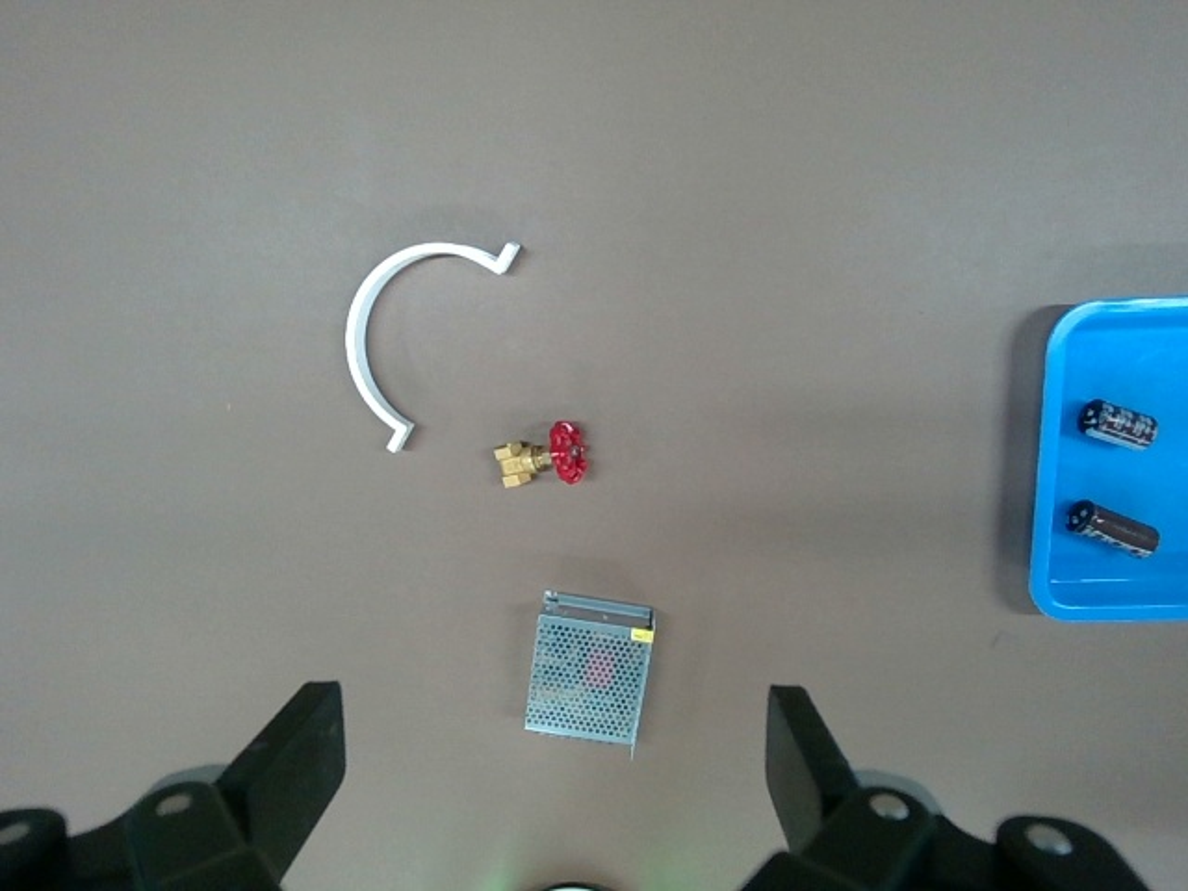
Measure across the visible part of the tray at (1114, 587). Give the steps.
Actual size ~ 26.3 cm
Opposite edges: (1108, 301), (1108, 620)
Size in the image = 620 - 301 = 319 px
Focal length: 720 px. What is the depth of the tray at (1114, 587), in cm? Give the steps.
Distance = focal length * actual size / size in the image = 720 * 26.3 / 319 = 59.4 cm
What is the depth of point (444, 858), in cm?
69.9
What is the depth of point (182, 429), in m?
0.631
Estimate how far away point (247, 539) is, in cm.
64.7
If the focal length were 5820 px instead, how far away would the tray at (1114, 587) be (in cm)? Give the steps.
Distance = focal length * actual size / size in the image = 5820 * 26.3 / 319 = 479.8 cm
